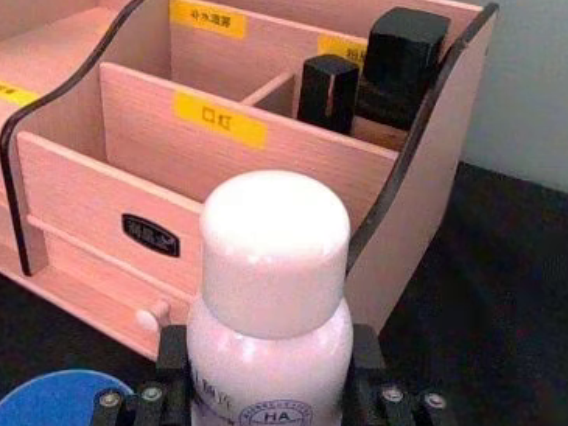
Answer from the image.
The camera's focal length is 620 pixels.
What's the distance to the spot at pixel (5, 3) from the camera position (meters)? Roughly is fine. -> It's about 0.36 m away.
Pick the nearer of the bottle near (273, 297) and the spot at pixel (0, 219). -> The closer one is the bottle near (273, 297).
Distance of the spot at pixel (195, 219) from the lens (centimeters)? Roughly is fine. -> Approximately 23 cm.
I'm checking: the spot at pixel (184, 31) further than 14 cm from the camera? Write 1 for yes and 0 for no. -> 1
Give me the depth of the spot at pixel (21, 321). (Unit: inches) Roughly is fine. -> Maybe 12 in.
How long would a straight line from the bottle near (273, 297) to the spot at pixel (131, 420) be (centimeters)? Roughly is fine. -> It's about 4 cm.
